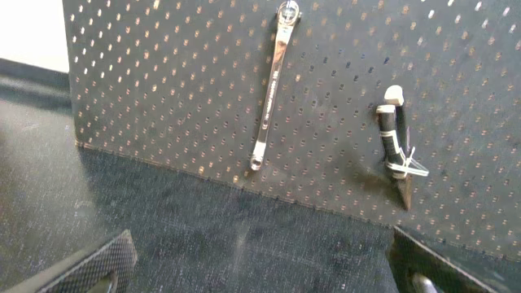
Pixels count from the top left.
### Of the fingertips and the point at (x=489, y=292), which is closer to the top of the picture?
the fingertips

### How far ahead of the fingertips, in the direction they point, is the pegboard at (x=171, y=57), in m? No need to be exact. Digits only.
0.27

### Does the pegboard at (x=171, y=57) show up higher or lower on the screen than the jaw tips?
higher

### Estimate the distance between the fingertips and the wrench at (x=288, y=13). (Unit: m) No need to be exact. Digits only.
0.26

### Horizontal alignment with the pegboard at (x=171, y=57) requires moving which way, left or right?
left

